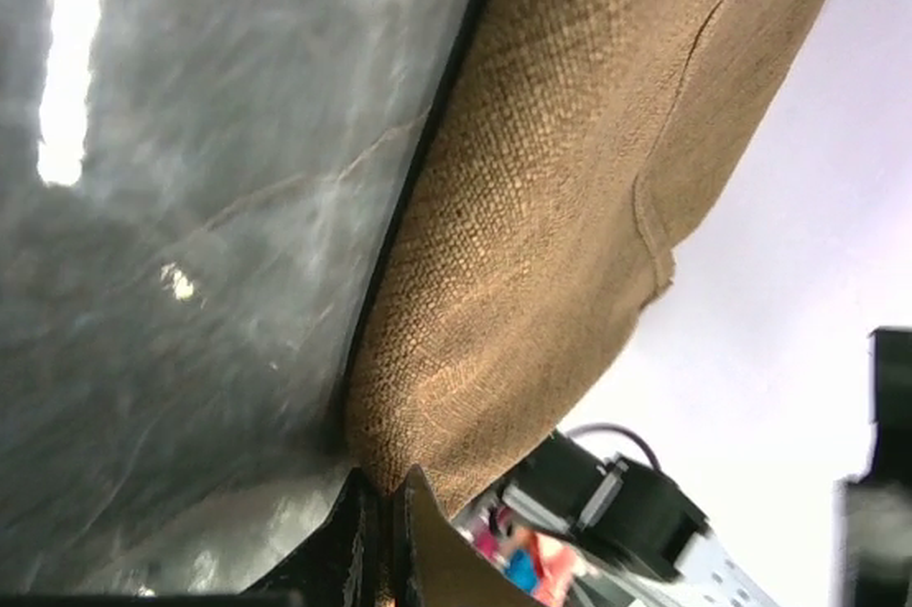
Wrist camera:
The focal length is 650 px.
**Question:** How far forward until the jaws are level with the cloth located at (478, 277)?
**Answer:** 0.6 centimetres

**Question:** How far does the cloth located at (478, 277) sit to either side of the jaws?
**Answer:** Right: 1.6 centimetres

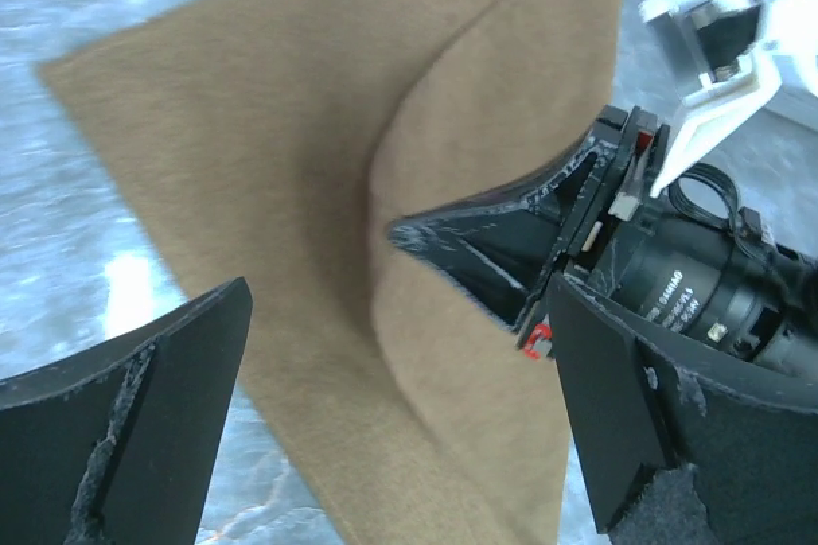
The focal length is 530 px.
**Question:** How far forward until the jaws are level with the brown napkin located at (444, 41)?
**Answer:** 27.3 centimetres

**Question:** How far does the brown napkin sit to either side of the jaws?
**Answer:** Right: 3.3 centimetres

